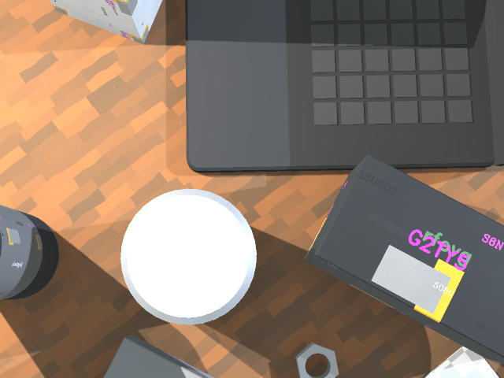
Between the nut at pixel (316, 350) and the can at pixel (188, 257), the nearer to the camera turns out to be the can.
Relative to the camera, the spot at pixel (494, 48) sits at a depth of 49 centimeters.
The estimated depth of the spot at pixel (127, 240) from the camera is 37 centimeters.
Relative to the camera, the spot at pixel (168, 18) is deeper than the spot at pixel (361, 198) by 9 centimeters.
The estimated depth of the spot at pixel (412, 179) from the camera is 41 centimeters.
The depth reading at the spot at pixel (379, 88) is 49 centimeters.
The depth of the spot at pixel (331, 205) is 49 centimeters.
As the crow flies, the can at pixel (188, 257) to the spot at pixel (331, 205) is 15 centimeters.
